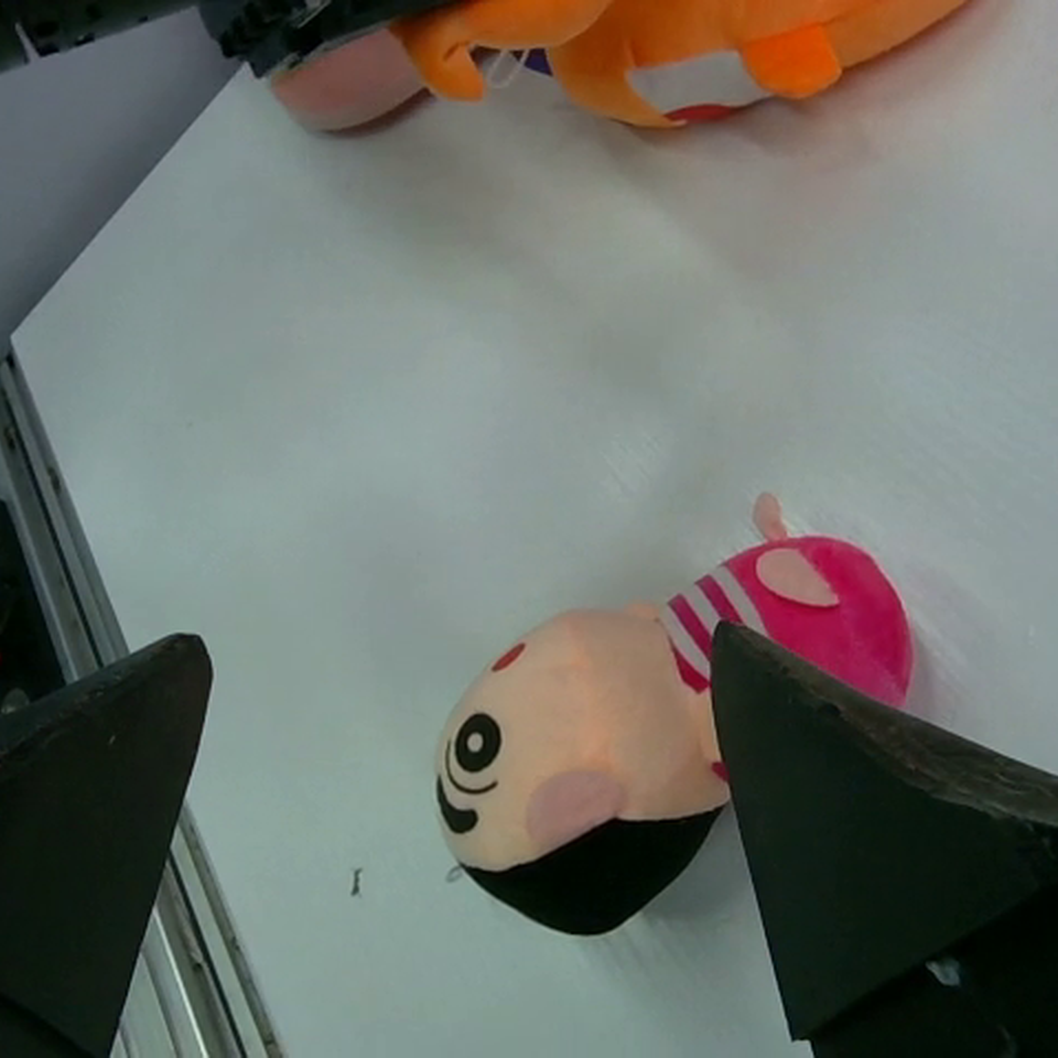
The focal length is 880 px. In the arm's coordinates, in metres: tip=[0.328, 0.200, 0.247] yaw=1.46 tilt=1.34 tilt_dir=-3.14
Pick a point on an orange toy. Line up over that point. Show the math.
Orange toy: pixel (655, 65)
Spot straight below the gripper: (696, 776)
Offset right in the picture ≈ 0.020 m (measured parallel to the ground, though from here the point appears left of the landing spot)
Offset up in the picture ≈ 0.301 m
Picture right, in the arm's axes = (cos(yaw), sin(yaw)) = (cos(1.46), sin(1.46)) = (0.111, 0.994)
Picture up, in the arm's axes = (-sin(yaw), cos(yaw)) = (-0.994, 0.111)
Move = offset right * picture right + offset up * picture up = 0.020 * (0.111, 0.994) + 0.301 * (-0.994, 0.111) = (-0.297, 0.053) m
Target = tip + move = (0.328, 0.200) + (-0.297, 0.053) = (0.031, 0.253) m
Distance to move = sqrt((-0.297)^2 + 0.053^2) = 0.302 m
Already lined up (within 0.02 m)? 0.302 >= 0.02, so no
